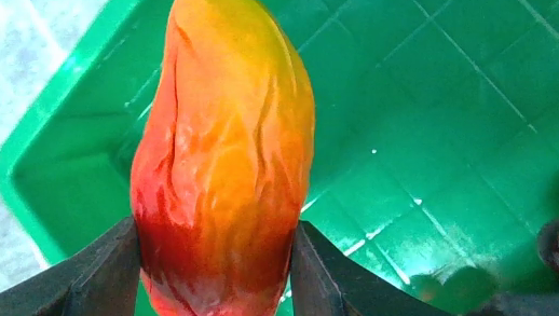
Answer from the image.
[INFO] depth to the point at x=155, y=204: 12.2 centimetres.
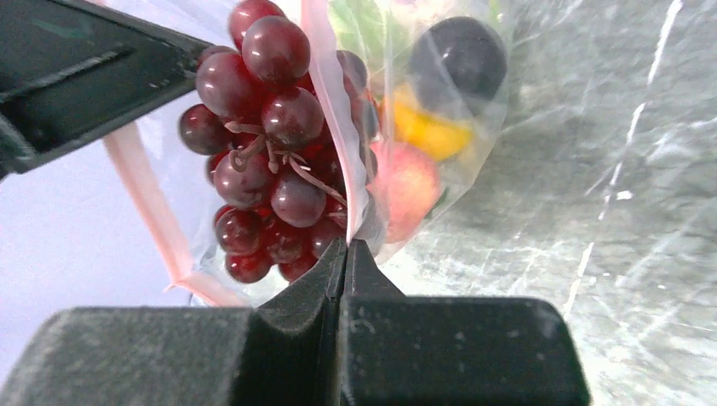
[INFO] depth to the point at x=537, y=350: 3.1 centimetres.
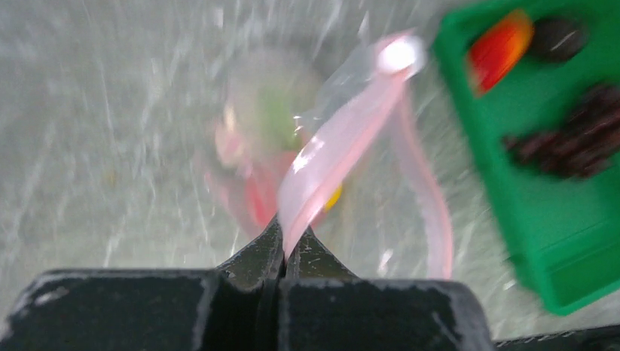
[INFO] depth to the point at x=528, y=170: 43.3 centimetres.
